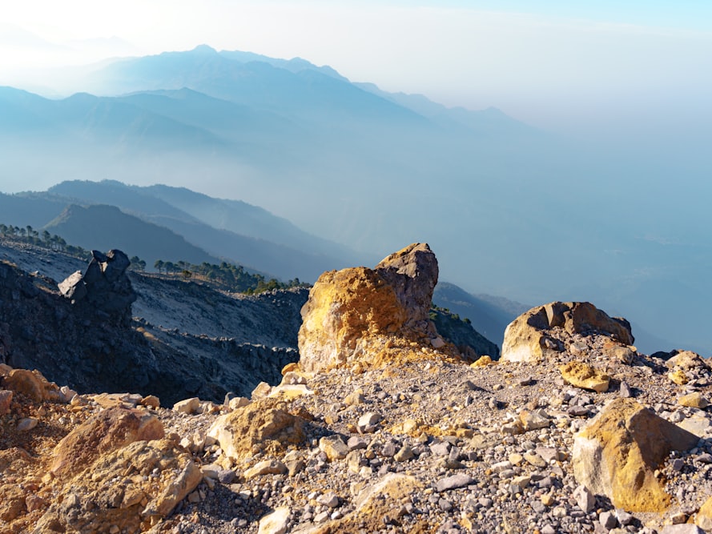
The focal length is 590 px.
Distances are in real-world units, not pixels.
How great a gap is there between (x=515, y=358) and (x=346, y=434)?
218 inches

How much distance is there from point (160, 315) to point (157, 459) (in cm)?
6288

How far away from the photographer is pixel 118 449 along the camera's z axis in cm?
941

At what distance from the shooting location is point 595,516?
23.5 feet

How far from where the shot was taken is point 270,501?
833 centimetres

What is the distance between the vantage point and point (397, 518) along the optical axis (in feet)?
24.3

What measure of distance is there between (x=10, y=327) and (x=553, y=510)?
128 ft

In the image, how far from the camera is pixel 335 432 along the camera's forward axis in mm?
10179

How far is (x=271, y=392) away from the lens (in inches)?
589

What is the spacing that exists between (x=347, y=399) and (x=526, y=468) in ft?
14.4

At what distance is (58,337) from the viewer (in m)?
40.1

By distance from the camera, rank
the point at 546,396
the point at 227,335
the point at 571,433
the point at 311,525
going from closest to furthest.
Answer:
the point at 311,525, the point at 571,433, the point at 546,396, the point at 227,335

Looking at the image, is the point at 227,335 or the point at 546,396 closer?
the point at 546,396

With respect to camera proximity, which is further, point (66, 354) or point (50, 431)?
point (66, 354)

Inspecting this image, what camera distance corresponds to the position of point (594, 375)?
1092cm

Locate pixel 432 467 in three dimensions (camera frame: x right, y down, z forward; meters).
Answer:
(1.11, 2.93, 8.62)

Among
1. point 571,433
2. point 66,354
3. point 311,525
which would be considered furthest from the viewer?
point 66,354

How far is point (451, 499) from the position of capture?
766 cm

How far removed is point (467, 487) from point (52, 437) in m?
7.59

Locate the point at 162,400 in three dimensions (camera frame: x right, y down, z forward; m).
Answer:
(-13.56, 9.37, 41.30)

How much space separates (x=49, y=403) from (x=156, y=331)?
1733 inches

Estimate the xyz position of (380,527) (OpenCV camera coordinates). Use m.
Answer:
(0.31, 3.22, 7.29)
